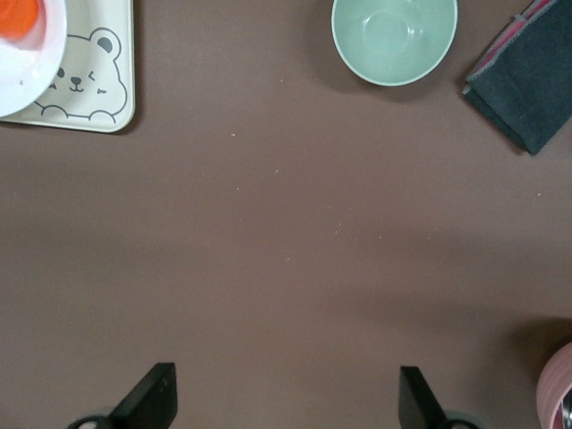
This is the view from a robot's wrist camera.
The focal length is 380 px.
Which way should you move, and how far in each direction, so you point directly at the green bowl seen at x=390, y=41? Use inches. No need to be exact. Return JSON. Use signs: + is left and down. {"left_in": -4, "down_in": -10}
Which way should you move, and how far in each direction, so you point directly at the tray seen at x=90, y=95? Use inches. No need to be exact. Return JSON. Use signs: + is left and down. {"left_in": 10, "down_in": -8}
